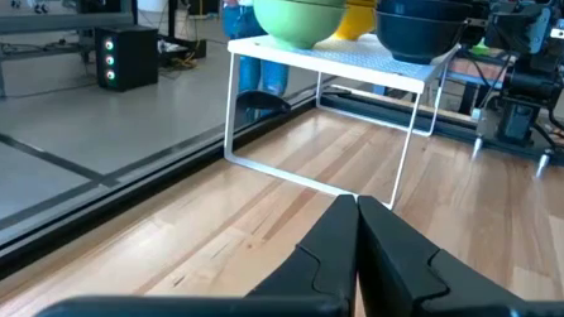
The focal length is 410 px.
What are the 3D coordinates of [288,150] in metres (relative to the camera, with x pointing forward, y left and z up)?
(0.597, -0.012, 0.011)

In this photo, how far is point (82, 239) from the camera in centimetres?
37.6

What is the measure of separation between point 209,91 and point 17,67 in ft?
5.576

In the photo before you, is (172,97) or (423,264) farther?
(172,97)

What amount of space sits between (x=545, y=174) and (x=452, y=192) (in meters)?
0.208

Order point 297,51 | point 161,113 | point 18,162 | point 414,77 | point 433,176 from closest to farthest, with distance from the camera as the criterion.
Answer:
point 414,77 → point 297,51 → point 433,176 → point 18,162 → point 161,113

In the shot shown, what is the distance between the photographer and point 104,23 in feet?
12.279

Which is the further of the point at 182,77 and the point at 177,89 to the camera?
the point at 182,77

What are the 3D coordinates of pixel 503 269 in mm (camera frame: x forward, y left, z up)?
(380, -216, -108)

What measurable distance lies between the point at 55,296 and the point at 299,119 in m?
0.485

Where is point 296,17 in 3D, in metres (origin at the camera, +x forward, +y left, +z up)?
(0.454, -0.017, 0.158)

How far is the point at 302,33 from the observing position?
47.3cm

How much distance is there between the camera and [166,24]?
431.0cm

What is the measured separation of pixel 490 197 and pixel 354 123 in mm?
284

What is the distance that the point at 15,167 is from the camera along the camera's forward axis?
2.222 metres

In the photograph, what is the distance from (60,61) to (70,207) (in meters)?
4.350

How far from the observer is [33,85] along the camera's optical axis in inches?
134.65

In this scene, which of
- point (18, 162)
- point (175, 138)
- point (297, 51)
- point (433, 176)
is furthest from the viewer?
point (175, 138)

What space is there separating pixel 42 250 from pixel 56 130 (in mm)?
2614

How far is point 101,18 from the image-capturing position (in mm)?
3700

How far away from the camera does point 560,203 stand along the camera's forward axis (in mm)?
517

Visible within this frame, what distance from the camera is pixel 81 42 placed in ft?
13.069

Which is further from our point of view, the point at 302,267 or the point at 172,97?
the point at 172,97
